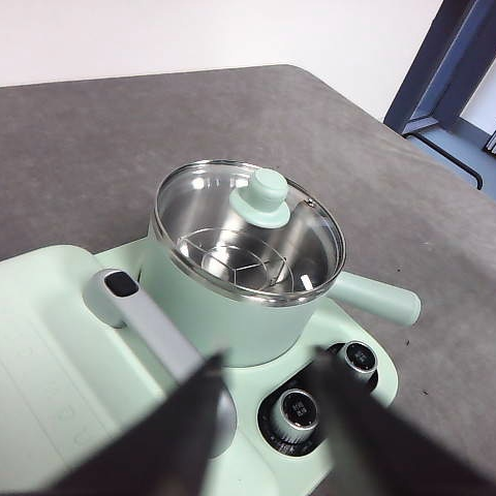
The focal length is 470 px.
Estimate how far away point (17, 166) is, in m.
0.54
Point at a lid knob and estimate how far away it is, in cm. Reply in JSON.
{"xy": [258, 202], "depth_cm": 34.3}
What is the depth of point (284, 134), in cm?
82.3
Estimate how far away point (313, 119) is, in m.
0.91
